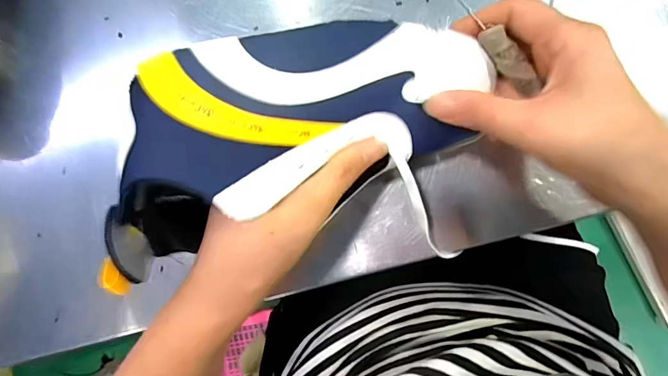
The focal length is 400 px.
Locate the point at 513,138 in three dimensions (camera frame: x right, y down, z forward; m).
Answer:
(0.087, -0.024, 0.193)

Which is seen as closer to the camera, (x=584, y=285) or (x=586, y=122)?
(x=586, y=122)

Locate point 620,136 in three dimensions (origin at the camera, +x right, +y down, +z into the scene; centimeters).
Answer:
(12.7, -2.2, 17.7)

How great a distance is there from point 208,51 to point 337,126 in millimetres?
73

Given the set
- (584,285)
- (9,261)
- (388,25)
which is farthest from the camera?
(584,285)

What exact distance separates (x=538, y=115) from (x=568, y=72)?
25mm

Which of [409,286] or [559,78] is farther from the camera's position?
[409,286]

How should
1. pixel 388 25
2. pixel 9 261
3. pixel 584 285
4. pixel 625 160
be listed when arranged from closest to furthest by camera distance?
pixel 625 160 < pixel 388 25 < pixel 9 261 < pixel 584 285

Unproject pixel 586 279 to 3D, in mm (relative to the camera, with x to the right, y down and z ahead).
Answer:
(261, 95, 414)

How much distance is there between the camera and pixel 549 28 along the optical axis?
0.631 ft

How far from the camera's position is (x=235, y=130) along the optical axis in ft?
0.61

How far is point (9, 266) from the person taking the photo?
14.40 inches

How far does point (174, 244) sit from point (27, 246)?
0.22 meters

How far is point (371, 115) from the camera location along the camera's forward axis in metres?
0.22

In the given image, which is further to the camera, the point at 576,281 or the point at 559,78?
the point at 576,281

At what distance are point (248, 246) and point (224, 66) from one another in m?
0.09

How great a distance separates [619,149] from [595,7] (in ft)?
0.77

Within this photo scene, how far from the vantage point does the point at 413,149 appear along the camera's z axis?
24.2 cm

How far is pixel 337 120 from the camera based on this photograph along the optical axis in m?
0.21

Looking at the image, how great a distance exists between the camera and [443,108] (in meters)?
0.21

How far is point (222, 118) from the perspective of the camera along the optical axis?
0.19m

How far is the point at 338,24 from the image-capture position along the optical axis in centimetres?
20.1

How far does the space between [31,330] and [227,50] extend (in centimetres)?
33.8
